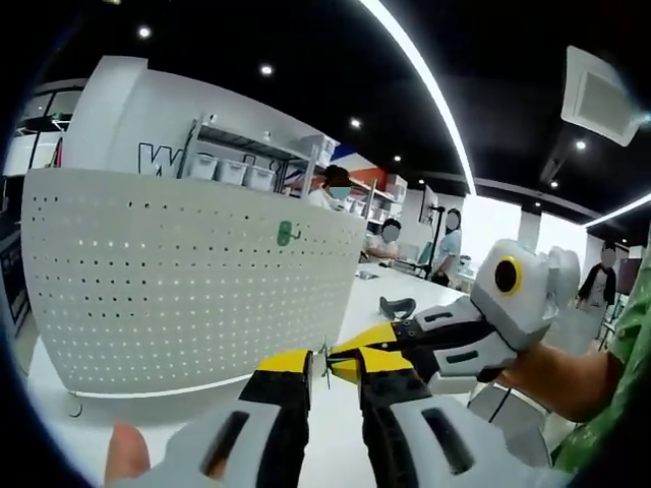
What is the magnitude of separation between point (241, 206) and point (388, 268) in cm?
193.8

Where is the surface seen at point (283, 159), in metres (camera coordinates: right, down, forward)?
(-0.670, -1.277, 2.807)

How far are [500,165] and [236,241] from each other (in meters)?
4.65

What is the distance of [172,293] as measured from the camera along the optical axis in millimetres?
244

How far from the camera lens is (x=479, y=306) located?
0.14m

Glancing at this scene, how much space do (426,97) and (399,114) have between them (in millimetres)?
679

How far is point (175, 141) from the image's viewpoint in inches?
69.52

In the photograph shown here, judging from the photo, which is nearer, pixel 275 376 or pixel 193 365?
pixel 275 376

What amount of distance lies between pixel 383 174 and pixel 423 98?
2857 millimetres

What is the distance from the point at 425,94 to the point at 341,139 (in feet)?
6.55

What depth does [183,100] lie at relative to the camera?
64.30 inches

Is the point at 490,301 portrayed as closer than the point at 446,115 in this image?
Yes

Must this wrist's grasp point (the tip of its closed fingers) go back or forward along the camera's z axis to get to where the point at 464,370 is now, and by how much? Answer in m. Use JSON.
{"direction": "back", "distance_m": 0.025}

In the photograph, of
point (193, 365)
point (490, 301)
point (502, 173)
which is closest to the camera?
point (490, 301)

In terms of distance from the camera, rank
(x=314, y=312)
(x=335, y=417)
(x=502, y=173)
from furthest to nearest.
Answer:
1. (x=502, y=173)
2. (x=314, y=312)
3. (x=335, y=417)

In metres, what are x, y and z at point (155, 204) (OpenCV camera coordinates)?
(-0.223, -0.057, 0.202)

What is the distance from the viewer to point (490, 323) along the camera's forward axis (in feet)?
0.41

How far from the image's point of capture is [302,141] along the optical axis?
9.648 ft

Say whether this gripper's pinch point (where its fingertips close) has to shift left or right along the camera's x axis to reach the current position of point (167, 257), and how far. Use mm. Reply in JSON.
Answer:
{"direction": "left", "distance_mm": 219}

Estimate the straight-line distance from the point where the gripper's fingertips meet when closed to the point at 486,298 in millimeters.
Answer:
126

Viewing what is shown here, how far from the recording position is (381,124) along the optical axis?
124.73 inches

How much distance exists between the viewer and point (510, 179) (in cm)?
329.0

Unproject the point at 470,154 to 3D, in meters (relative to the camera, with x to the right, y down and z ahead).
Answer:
(2.625, -1.794, 3.131)

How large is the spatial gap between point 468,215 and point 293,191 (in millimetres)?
4595

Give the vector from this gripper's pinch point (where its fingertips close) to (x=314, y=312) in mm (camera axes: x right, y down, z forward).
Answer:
(-34, 96, 360)

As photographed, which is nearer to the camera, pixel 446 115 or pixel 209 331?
pixel 209 331

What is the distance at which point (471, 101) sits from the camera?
1.75 meters
